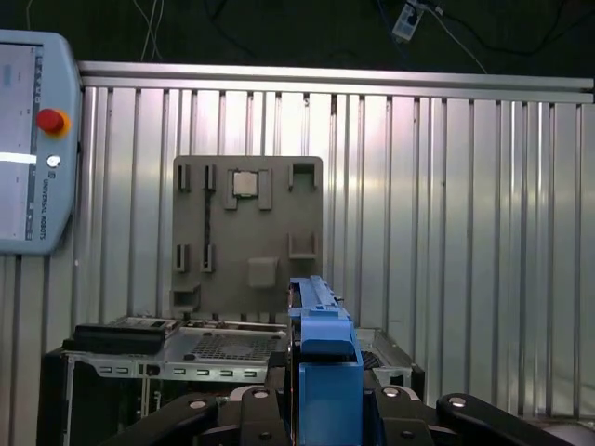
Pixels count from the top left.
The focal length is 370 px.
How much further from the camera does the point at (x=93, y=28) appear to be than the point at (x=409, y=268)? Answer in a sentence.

The camera's distance to the point at (x=93, y=28) is greater than its distance to the point at (x=409, y=268) by 83.6 centimetres.

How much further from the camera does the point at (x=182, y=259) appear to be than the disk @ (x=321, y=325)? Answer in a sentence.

The camera's distance to the point at (x=182, y=259) is greater than its distance to the disk @ (x=321, y=325) by 35.9 centimetres.

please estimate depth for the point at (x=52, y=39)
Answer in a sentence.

The camera sees the point at (x=52, y=39) at a depth of 48.9 centimetres.

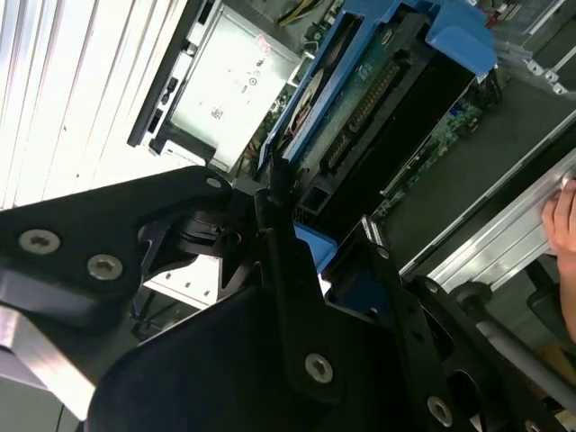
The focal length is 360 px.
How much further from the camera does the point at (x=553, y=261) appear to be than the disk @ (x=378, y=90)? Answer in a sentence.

The camera's distance to the point at (x=553, y=261) is greater than its distance to the disk @ (x=378, y=90) by 82.8 centimetres.

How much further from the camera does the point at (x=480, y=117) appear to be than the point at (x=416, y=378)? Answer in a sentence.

The camera's distance to the point at (x=480, y=117) is greater than its distance to the point at (x=416, y=378) by 39.7 centimetres.

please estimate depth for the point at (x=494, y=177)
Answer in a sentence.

The camera sees the point at (x=494, y=177) at a depth of 37.0 centimetres.

